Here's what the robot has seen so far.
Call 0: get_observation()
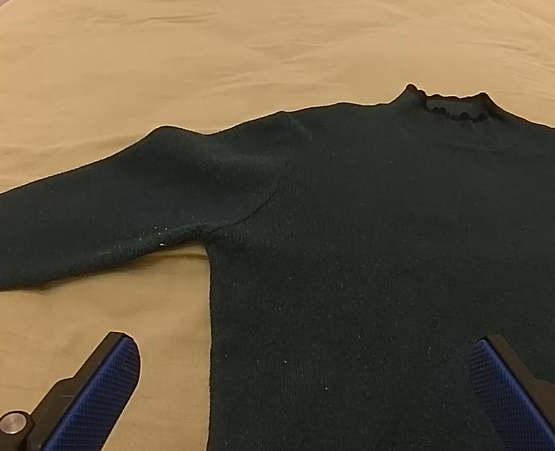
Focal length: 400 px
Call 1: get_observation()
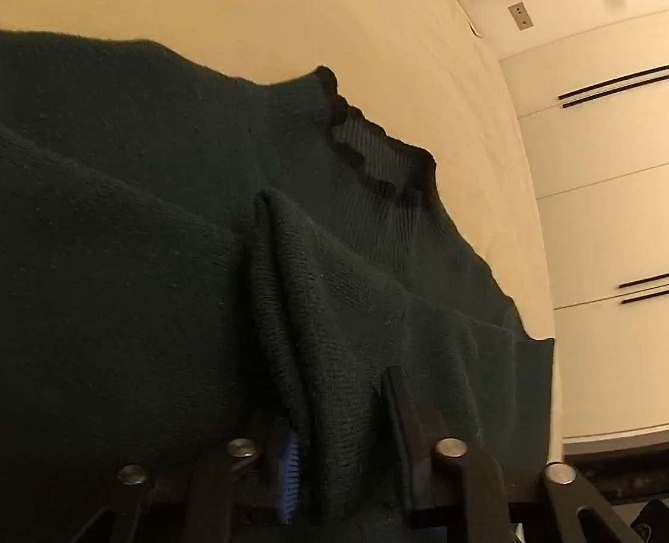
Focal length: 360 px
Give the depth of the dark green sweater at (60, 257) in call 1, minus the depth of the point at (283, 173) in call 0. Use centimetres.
-26.6 centimetres.
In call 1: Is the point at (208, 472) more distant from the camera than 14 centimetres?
No.
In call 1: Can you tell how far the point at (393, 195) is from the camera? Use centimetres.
22.1 centimetres.
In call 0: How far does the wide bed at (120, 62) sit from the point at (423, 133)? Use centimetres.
44.6 centimetres.
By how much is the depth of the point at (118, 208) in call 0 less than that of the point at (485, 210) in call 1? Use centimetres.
5.8 centimetres.
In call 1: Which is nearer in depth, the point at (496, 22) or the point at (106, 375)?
The point at (106, 375).
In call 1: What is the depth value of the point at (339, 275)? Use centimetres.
14.5 centimetres.
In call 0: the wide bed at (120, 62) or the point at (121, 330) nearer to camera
The point at (121, 330).
